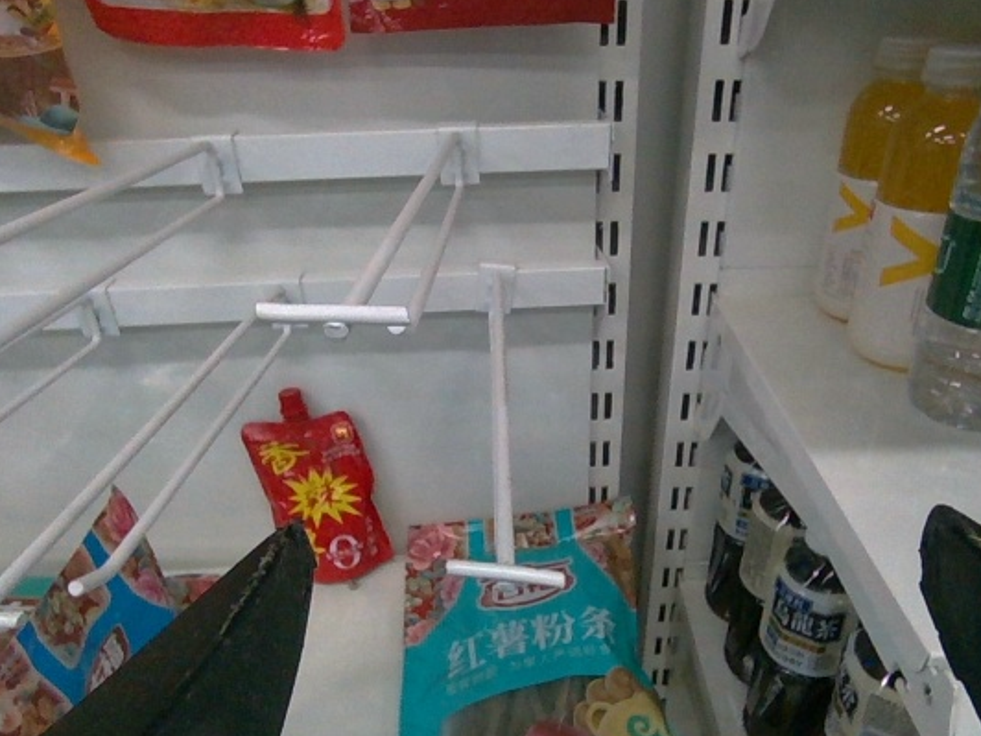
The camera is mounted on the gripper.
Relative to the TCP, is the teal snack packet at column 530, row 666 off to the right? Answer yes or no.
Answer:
No
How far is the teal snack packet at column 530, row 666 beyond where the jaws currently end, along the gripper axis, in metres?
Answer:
0.264 m
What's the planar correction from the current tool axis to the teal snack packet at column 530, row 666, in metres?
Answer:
Left: 0.020 m and down: 0.351 m
